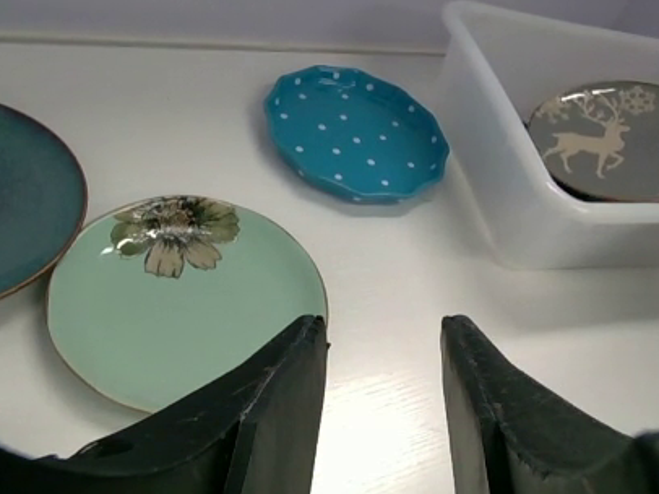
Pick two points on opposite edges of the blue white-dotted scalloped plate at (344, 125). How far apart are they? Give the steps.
True size: about 19.6 cm
Edge pixels: (266, 97), (442, 173)
Size in the image = sqrt((442 - 266)^2 + (173 - 97)^2) = 192 px
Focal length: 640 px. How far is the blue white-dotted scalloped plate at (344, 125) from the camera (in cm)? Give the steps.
Distance from the camera = focal length * true size / size in the image = 640 * 19.6 / 192 = 65.3 cm
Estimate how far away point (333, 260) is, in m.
0.562
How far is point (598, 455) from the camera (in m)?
0.068
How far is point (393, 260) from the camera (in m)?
0.586
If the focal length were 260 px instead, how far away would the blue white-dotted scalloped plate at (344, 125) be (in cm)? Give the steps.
Distance from the camera = focal length * true size / size in the image = 260 * 19.6 / 192 = 26.5 cm
